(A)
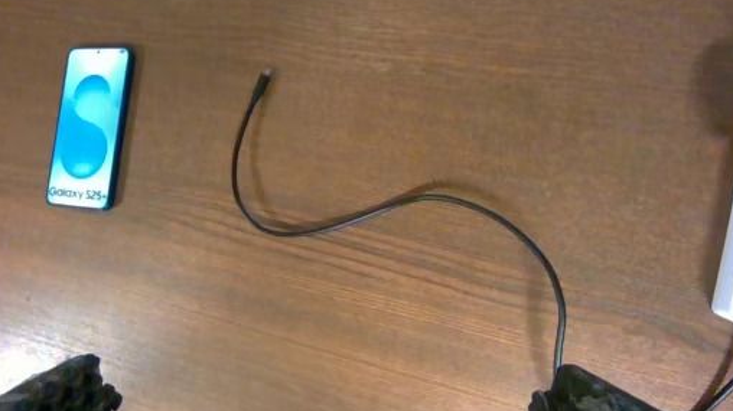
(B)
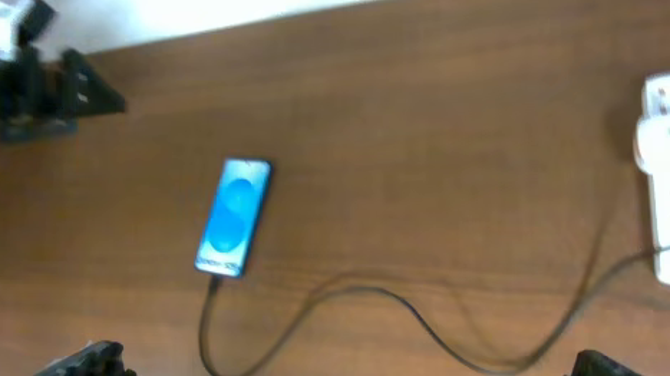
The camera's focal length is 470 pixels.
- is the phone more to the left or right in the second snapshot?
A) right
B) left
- B) left
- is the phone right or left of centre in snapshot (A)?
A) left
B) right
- A) left
